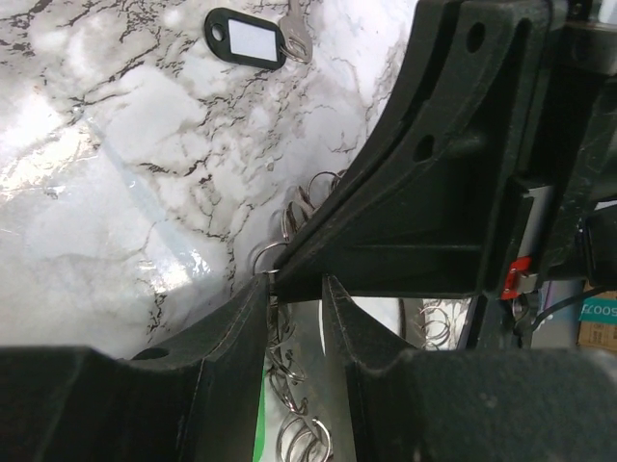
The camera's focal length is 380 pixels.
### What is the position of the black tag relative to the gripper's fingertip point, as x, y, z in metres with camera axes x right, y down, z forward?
(-0.025, -0.109, 0.024)

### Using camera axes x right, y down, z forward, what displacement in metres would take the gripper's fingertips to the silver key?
(0.000, -0.124, 0.056)

